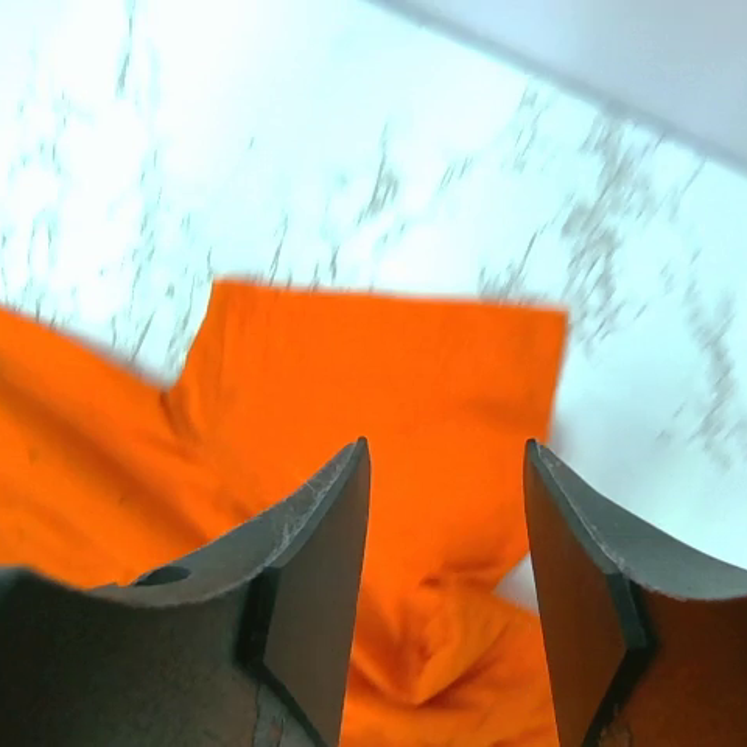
the orange cloth at (98, 475) left/right of gripper	left
TCP approach distance the orange cloth at (98, 475)	6.7 centimeters
